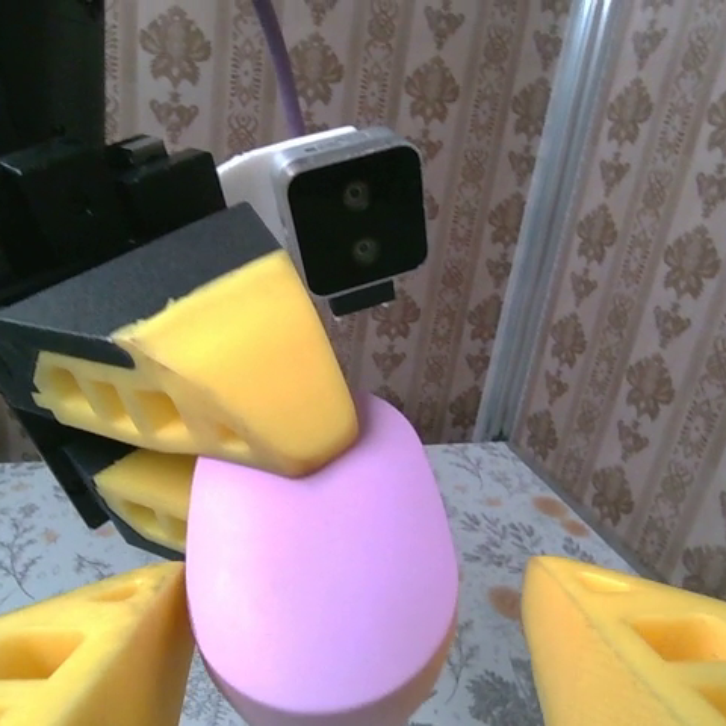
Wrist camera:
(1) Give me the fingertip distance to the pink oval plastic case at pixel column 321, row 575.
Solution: My estimate: 1.4 centimetres.
